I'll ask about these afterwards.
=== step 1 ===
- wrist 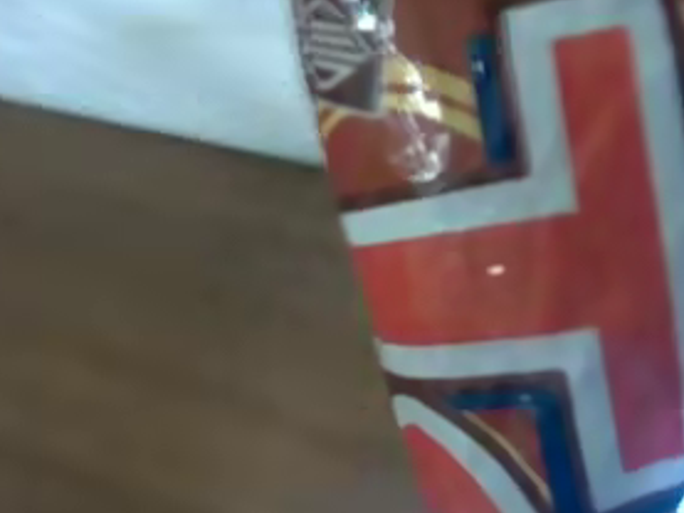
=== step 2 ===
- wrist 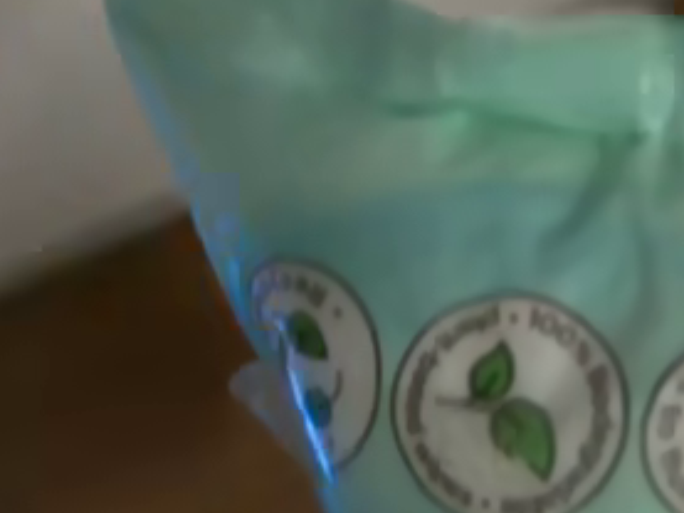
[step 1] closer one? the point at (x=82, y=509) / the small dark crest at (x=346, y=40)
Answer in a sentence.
The small dark crest at (x=346, y=40) is closest.
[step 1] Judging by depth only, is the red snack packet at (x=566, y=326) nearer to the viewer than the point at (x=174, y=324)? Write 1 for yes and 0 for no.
1
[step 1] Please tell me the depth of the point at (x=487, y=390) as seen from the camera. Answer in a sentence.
The camera is 60 millimeters from the point at (x=487, y=390).
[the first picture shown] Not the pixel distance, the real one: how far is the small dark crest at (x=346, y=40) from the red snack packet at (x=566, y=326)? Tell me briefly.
Roughly 26 millimeters.
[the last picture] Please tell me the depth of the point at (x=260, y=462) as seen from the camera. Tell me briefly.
About 266 millimeters.
